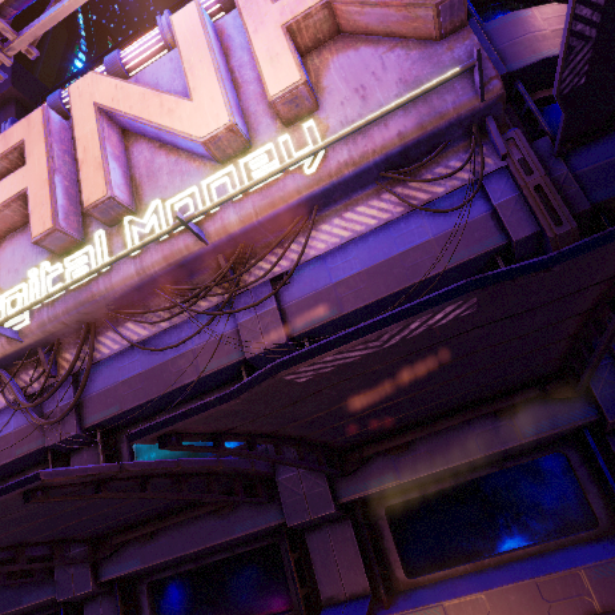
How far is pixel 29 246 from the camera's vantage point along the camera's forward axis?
32.4ft

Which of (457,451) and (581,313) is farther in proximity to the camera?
(457,451)

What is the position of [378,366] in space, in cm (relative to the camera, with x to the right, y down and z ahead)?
(59, 50, 342)

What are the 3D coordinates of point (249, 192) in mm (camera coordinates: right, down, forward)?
(-994, -1992, 7900)

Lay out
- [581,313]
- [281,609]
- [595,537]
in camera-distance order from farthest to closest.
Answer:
[281,609]
[595,537]
[581,313]

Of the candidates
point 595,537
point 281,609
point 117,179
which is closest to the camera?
point 595,537

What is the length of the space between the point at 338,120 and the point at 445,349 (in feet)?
17.8

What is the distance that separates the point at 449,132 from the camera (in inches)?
279

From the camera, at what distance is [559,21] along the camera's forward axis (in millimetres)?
8162

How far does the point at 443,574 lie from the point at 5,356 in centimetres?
961

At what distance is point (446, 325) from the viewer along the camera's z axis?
2851 mm

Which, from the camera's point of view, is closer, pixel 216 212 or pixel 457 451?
pixel 457 451

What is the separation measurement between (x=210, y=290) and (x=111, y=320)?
238 centimetres

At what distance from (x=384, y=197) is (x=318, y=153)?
1.35 meters

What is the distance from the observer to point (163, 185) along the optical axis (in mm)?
8830

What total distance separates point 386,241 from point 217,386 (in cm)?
440

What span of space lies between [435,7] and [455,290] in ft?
20.7

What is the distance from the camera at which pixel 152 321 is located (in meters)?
8.45

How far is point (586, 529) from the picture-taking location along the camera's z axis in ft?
18.7

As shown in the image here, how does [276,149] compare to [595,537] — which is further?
[276,149]

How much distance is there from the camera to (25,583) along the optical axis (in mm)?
8435

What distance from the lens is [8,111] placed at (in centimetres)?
1775

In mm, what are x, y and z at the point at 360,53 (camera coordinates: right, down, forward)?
(957, -4380, 7904)
